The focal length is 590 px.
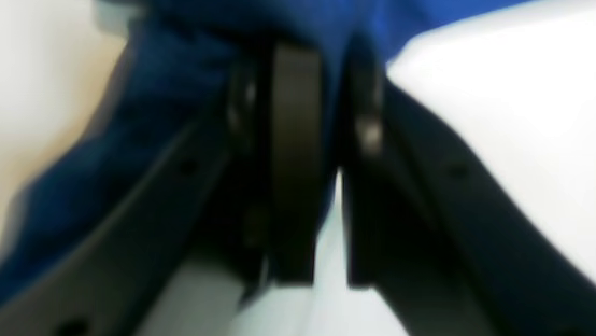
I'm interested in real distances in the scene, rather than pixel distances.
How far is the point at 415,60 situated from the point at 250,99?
79 millimetres

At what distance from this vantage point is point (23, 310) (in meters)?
0.063

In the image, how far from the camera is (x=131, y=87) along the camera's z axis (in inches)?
6.18

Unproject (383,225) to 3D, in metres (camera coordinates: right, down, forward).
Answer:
(0.013, 0.009, 0.091)

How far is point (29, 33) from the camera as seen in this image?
0.534 ft

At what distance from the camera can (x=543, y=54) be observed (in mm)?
171

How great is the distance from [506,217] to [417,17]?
9.4cm

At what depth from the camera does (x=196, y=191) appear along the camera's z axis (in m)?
0.082

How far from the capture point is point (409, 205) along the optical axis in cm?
8.1

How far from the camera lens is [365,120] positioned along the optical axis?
0.093 metres

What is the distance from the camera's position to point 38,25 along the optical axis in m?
0.162

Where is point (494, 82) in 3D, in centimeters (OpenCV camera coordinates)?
(5.9, -2.6, 17.3)

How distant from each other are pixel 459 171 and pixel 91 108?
0.119 metres

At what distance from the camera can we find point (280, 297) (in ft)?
0.642

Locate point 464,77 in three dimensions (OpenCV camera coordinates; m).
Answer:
(0.049, -0.027, 0.170)

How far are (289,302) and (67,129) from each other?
8.7cm

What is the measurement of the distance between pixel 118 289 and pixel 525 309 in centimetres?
4.2

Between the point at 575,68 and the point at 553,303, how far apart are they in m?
0.134
